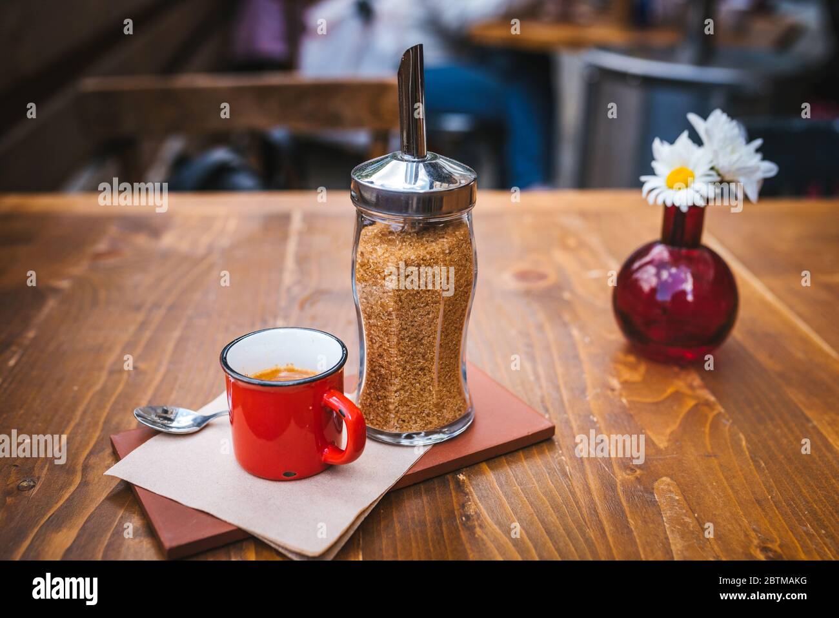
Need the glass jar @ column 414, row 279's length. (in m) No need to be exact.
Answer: 0.20 metres.
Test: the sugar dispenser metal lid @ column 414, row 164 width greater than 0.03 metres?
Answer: Yep.
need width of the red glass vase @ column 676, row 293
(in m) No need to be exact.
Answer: 0.07 metres.
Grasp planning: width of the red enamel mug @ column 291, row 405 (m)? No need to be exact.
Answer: 0.06 metres.
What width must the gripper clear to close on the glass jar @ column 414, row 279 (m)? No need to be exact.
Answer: 0.06 metres.
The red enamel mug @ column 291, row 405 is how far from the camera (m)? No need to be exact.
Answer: 0.56 metres.
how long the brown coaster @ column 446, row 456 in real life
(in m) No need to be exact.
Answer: 0.21 metres.
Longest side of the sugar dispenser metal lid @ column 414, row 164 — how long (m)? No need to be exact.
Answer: 0.08 metres.
